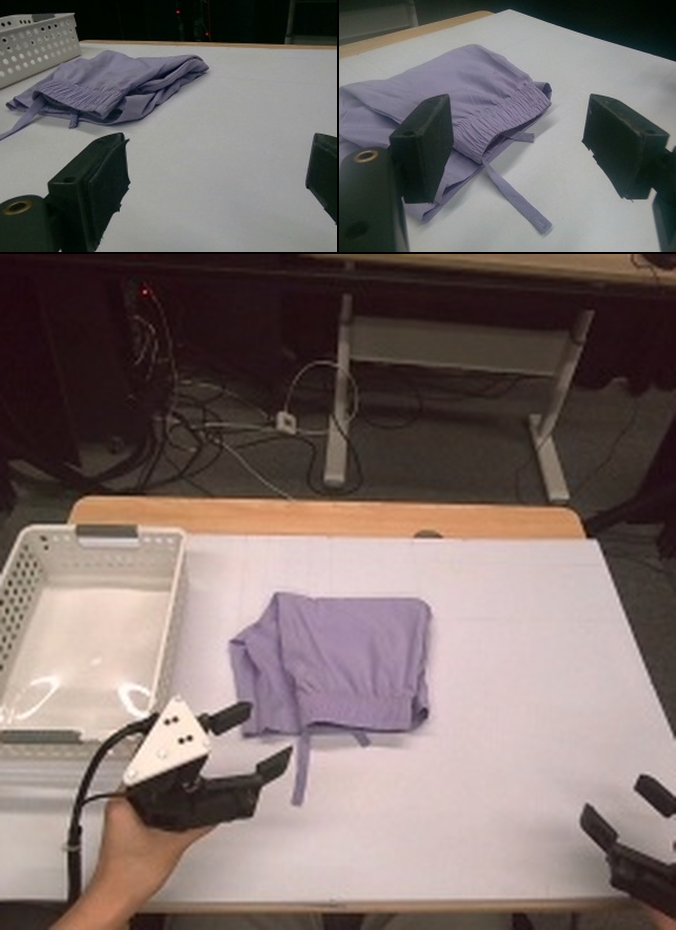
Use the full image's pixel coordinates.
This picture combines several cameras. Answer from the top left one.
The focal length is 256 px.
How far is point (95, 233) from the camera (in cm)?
7.1
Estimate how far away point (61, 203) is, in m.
0.065
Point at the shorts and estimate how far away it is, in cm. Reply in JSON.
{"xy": [115, 82], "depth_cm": 31.2}
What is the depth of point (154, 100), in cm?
31.3
